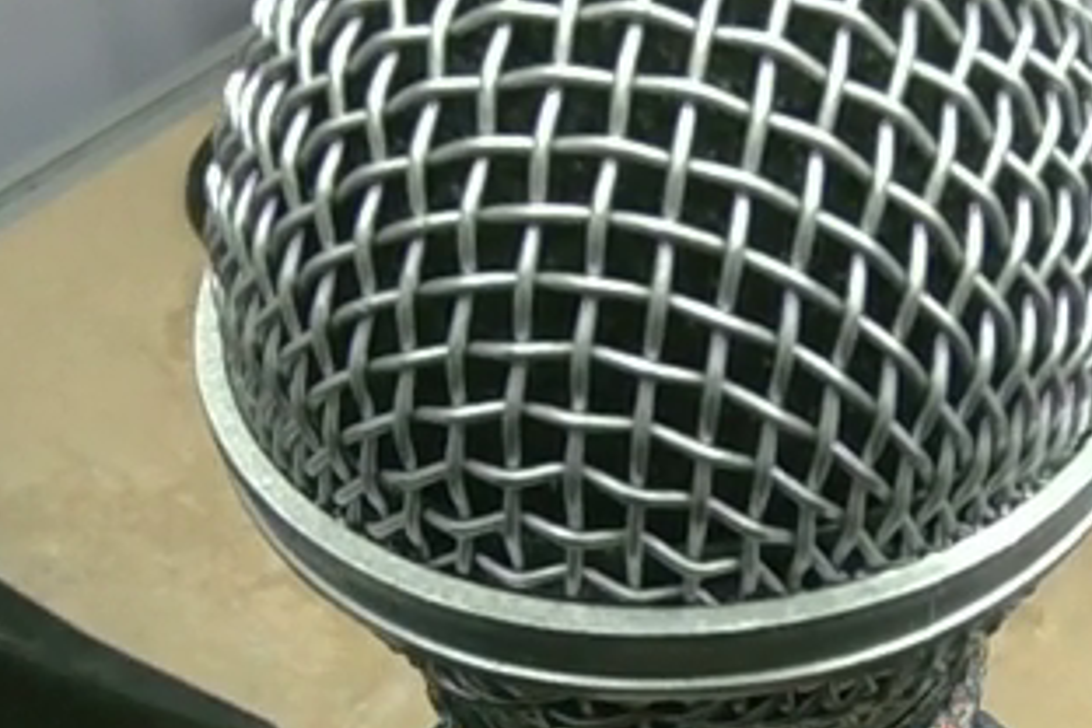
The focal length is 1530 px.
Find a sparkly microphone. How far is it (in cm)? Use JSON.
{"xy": [691, 288], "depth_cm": 6.9}
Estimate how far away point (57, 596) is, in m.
0.549
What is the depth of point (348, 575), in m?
0.078
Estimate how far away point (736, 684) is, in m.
0.077
